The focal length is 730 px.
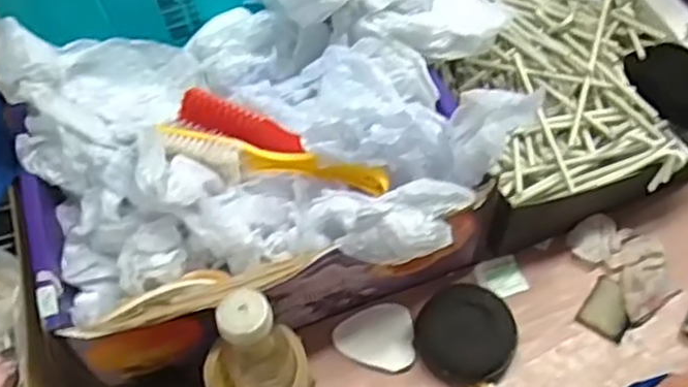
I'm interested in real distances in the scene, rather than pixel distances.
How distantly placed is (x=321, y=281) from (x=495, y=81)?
11.97 inches

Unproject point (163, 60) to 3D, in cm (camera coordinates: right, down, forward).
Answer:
(-17.7, -13.1, 71.2)

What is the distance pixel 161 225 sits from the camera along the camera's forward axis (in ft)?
2.00

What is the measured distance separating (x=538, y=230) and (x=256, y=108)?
305 mm

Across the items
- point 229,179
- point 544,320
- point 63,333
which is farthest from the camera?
point 544,320

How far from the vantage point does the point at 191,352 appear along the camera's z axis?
65.7 cm

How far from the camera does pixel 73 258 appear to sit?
0.64 meters

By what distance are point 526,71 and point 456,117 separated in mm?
164

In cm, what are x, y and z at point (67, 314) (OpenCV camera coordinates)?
(-23.0, 10.1, 60.1)

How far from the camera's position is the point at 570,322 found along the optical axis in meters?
0.72

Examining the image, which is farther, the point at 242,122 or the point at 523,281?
the point at 523,281

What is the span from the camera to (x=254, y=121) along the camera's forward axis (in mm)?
662

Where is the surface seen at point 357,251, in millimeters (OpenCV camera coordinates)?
(11, 48, 600)

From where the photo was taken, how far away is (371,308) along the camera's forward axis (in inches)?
28.59

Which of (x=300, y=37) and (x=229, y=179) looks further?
(x=300, y=37)

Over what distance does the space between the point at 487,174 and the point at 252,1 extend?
292 mm

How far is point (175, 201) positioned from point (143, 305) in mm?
91

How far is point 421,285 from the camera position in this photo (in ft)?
2.37

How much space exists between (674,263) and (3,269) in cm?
69.7

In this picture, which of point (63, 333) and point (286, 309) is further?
point (286, 309)

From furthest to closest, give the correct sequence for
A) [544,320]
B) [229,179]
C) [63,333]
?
[544,320], [229,179], [63,333]

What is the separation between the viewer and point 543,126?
2.394 feet

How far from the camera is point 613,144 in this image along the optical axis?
0.71m
